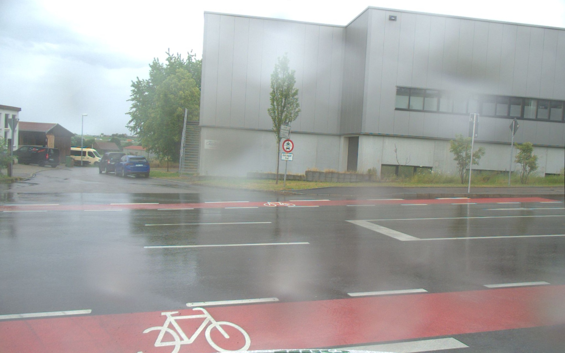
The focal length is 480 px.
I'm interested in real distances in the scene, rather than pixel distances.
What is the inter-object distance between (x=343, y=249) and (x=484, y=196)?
13090mm

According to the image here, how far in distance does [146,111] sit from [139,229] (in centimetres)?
6698

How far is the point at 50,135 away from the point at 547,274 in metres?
58.6

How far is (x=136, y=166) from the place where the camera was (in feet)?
106

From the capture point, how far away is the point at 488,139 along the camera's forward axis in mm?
31055

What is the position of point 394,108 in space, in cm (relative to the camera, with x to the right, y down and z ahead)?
(677, -391, 2987)

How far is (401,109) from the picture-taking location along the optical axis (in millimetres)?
30071

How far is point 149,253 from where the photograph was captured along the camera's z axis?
7.81 m

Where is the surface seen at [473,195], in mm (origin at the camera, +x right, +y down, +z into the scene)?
(7724, 848, 19636)

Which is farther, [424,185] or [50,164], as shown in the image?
[50,164]

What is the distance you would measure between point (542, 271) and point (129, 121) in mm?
74622

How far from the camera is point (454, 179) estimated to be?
1025 inches

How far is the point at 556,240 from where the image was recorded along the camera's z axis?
1011cm

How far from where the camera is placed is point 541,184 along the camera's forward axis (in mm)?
23451

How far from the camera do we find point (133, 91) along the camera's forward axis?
79245mm

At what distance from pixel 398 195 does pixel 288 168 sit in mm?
15483

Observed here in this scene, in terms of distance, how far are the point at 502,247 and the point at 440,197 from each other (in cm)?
1008

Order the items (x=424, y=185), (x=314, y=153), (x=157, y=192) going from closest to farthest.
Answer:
(x=157, y=192), (x=424, y=185), (x=314, y=153)

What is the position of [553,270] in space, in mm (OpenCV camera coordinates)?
(4115, 1422, 7350)

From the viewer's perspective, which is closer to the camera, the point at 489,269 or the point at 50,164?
the point at 489,269

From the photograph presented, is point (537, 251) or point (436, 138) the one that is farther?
point (436, 138)

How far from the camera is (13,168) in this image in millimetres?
25820

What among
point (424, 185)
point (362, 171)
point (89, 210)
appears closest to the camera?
point (89, 210)
